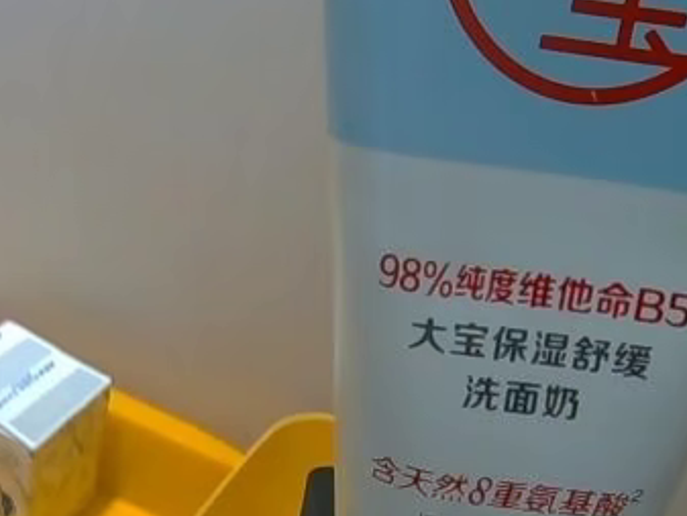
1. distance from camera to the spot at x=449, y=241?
Approximately 0.088 metres.
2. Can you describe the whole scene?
A light blue and white package with red and dark Chinese text fills much of the right side. At the lower left, a small box with a white and grey top sits by a bright yellow surface, and a curved yellow shape with something black beside it is at the bottom. The background is a plain, pale surface.
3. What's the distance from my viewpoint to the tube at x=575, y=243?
Approximately 0.085 metres.
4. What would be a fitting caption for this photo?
A blue and white face wash tube with Chinese lettering stands close to the camera, with yellow items behind it.
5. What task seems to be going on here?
It looks like toiletries or packaged goods are being handled or sorted, though no clear action is visible.
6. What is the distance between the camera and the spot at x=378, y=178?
Approximately 0.088 metres.
